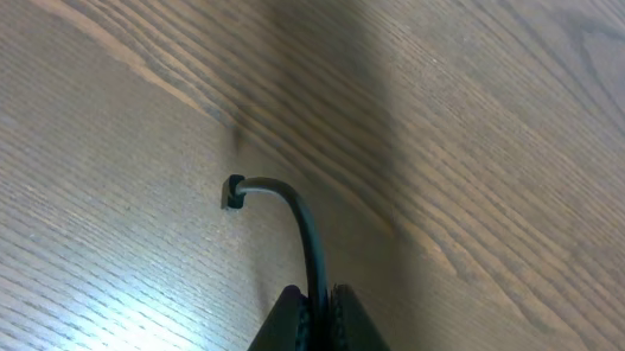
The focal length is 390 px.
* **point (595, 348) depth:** 12.6 inches.
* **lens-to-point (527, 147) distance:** 12.5 inches.
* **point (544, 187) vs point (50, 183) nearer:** Point (50, 183).
